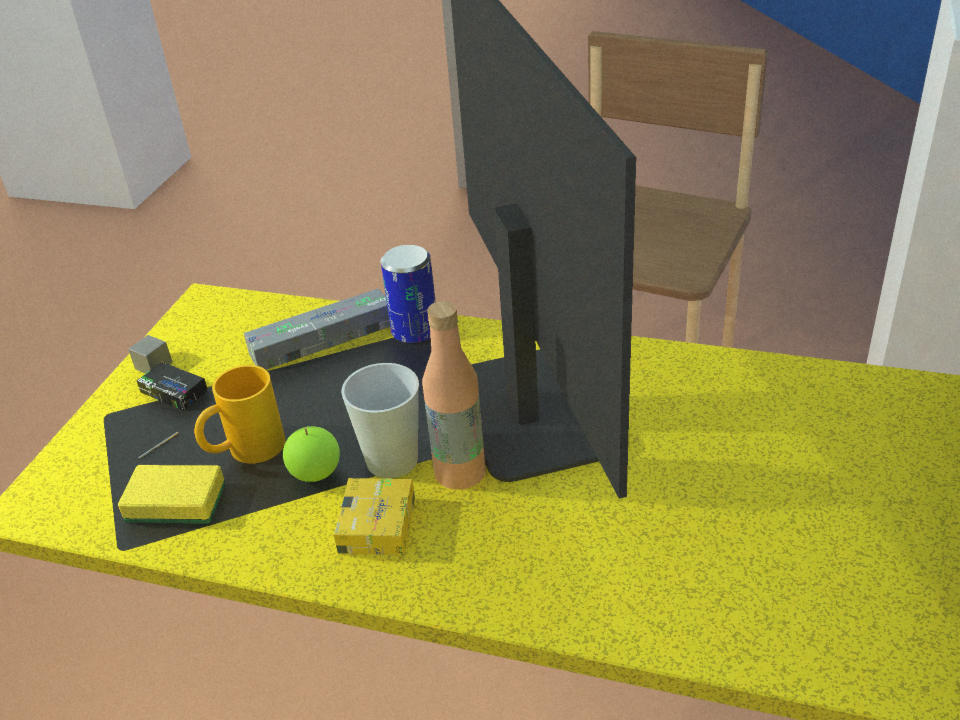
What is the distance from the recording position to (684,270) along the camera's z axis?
2.309 meters

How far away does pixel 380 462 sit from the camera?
3.862 ft

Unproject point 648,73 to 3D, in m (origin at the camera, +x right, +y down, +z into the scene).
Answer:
(0.398, -0.676, 2.422)

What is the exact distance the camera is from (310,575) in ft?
3.571

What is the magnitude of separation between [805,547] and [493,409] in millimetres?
400

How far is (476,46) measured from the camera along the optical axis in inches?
45.38

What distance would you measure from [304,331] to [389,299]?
12.3 cm

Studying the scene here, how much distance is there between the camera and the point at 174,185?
12.504 feet

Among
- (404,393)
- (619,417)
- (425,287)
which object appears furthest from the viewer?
(425,287)

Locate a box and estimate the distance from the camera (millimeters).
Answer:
(375,516), 1108 millimeters

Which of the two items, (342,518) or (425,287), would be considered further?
(425,287)

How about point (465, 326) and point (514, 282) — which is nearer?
point (514, 282)

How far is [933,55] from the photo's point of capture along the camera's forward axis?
6.239 ft

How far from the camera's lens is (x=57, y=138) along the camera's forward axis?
3.581 meters

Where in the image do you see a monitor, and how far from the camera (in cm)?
(547, 253), 103.8 cm

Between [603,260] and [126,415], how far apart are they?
0.740 metres

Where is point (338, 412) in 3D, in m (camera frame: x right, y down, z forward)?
(-0.179, 0.066, 1.296)

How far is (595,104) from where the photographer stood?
2.518 meters

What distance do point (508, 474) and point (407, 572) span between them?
17.0 centimetres
